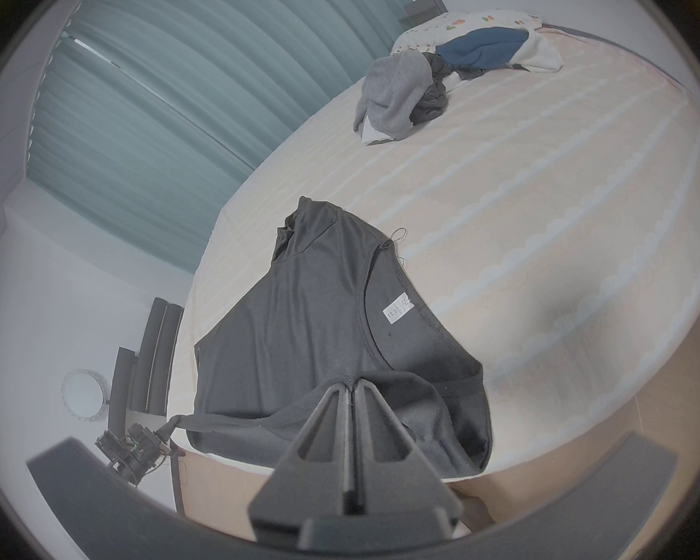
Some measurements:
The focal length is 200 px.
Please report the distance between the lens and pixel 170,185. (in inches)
50.7 inches

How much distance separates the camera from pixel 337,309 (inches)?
10.2 inches

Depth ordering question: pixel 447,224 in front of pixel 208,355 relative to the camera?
yes

